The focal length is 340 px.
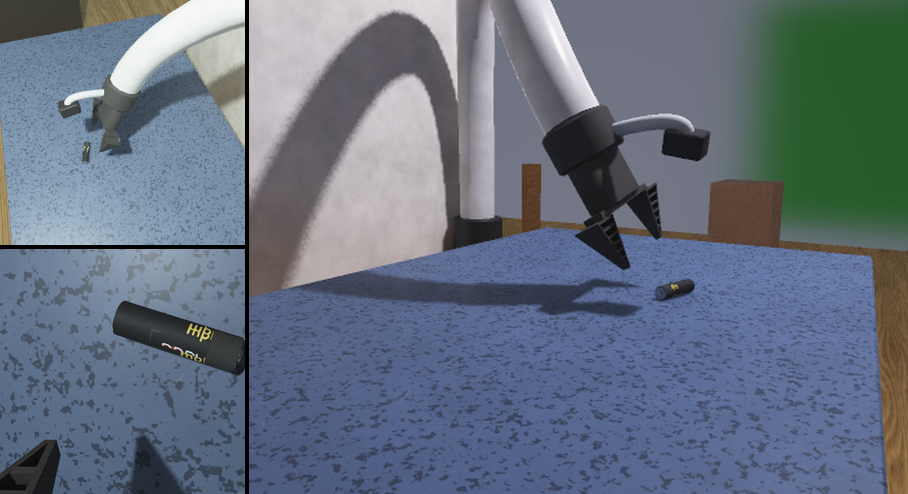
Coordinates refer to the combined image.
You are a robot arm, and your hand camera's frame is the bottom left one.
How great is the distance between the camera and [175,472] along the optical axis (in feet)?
0.495

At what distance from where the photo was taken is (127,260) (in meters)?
0.141

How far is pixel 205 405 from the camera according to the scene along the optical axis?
141 millimetres

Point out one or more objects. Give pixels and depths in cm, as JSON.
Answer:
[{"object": "battery", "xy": [178, 336], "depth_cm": 12.6}]

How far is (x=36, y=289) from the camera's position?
0.157 meters

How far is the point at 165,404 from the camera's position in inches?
5.77

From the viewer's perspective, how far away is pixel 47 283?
15.5cm

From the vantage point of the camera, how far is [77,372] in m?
0.158
